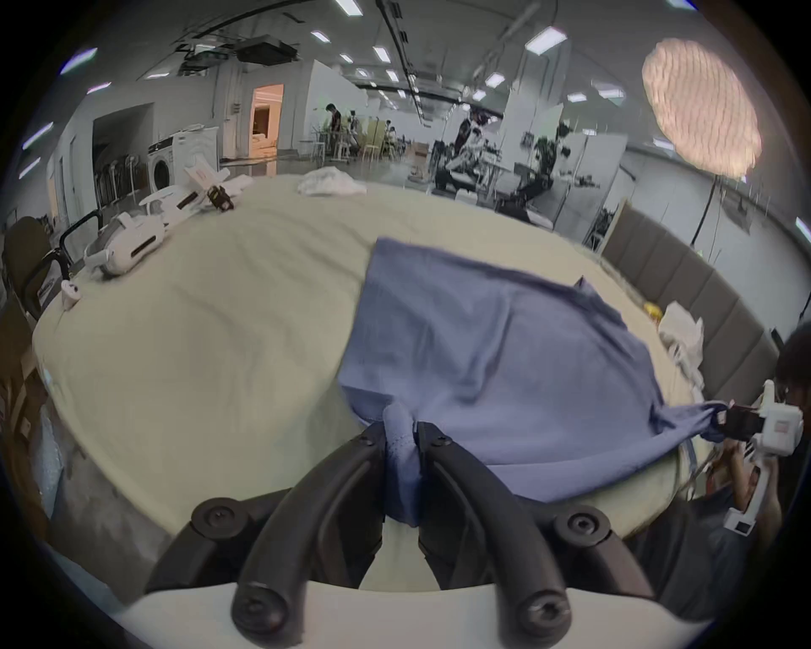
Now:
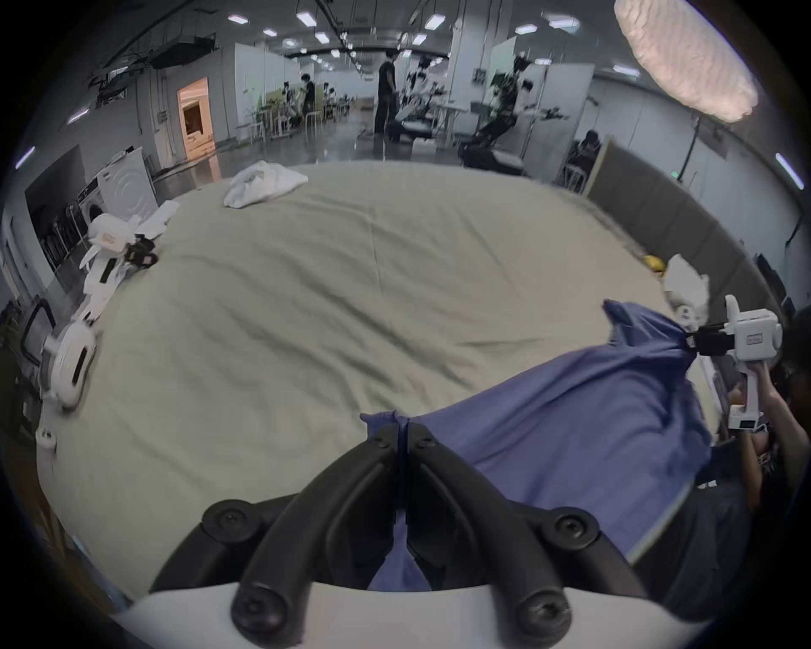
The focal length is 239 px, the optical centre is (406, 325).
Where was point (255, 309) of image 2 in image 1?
[319, 246]
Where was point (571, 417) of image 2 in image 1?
[543, 353]
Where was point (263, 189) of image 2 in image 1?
[332, 187]
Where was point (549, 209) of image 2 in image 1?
[559, 251]
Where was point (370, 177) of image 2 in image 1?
[415, 200]
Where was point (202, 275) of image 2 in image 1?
[278, 223]
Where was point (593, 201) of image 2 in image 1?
[605, 258]
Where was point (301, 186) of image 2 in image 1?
[361, 194]
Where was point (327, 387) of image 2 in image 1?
[362, 289]
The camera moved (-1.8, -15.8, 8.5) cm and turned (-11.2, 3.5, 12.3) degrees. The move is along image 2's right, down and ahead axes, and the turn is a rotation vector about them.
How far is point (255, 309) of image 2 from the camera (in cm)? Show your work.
In image 1: (319, 246)
Lens distortion: too large to triangulate
Depth by eye ≈ 27.4 cm
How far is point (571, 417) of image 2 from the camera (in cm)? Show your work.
In image 1: (543, 353)
Lens distortion: too large to triangulate
Depth by eye ≈ 21.0 cm
